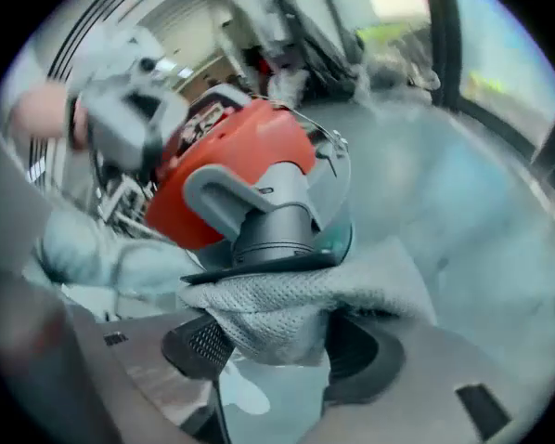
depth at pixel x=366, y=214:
0.503 meters
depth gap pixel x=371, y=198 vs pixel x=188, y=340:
0.491 meters
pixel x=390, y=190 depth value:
0.531 meters
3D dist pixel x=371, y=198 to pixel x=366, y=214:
0.095 meters
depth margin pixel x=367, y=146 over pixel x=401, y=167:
0.149 meters
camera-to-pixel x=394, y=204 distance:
0.490 meters
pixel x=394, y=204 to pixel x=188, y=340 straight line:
0.711 meters
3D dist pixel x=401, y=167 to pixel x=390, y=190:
0.230 meters
